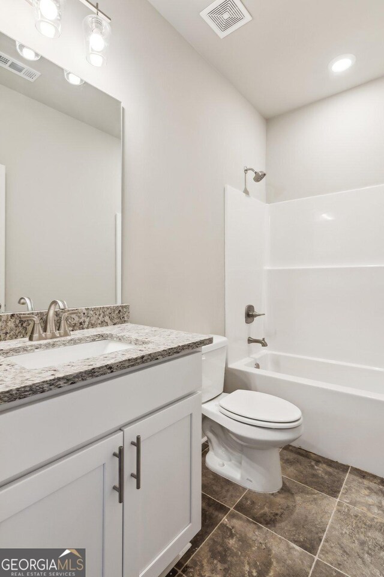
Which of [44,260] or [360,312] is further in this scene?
[360,312]

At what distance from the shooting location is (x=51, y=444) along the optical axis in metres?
0.69

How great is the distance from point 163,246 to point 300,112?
6.80 feet

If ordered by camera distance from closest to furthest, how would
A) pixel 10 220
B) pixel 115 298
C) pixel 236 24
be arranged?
pixel 10 220 < pixel 115 298 < pixel 236 24

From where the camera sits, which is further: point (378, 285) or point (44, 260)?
point (378, 285)

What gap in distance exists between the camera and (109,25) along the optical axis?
1.34 meters

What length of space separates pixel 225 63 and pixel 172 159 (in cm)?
100

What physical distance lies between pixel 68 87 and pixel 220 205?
4.05 ft

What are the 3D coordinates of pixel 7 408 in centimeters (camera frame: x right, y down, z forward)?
(-40, 26, 63)

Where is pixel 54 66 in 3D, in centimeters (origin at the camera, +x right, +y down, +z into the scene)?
(-58, -93, 122)

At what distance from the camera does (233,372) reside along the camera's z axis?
221 cm

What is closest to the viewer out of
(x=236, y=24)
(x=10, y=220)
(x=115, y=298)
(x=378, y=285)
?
(x=10, y=220)

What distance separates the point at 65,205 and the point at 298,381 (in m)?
1.75

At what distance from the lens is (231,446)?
176cm

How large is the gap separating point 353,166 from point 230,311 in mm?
1614

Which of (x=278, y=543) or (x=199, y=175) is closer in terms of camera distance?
(x=278, y=543)

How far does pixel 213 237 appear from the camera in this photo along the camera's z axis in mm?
2148

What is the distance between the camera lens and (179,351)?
3.38 ft

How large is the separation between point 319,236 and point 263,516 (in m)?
2.11

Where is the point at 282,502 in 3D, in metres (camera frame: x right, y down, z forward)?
(0.47, 1.10, 1.50)

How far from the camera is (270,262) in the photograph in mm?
2863

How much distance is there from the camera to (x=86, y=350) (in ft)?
3.86

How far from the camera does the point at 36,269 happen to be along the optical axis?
1.20 m
